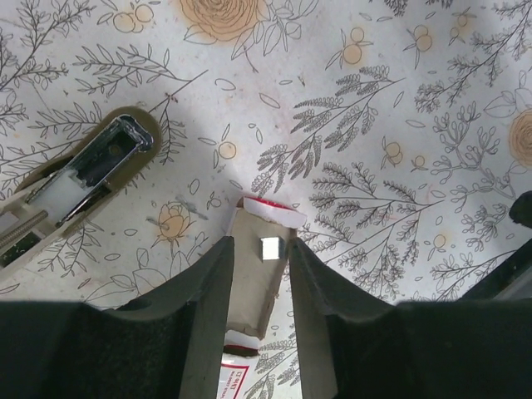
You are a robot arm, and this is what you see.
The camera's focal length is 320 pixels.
forward distance from the gripper tips along the gripper's axis to the small stapler located at [75, 184] = 14 millimetres.
end effector lateral offset to the small stapler located at [75, 184] = Left: 80 millimetres.
